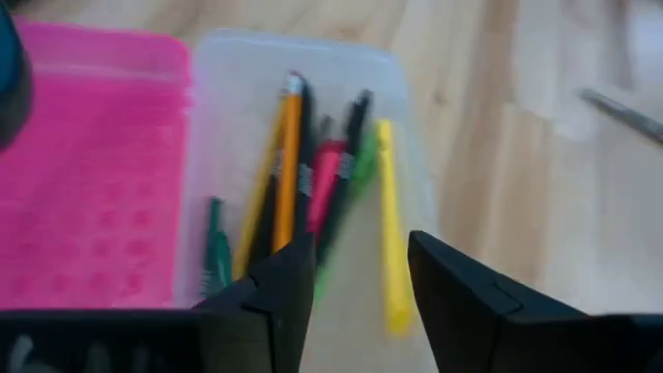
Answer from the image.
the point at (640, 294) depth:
23.6 centimeters.
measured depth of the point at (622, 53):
35.1 centimeters.
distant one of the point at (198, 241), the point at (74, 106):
The point at (74, 106).
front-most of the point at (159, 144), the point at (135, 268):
The point at (135, 268).
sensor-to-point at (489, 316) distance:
6.1 centimeters.
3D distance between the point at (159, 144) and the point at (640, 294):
34.3 centimeters.
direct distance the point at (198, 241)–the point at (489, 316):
14.8 centimeters.
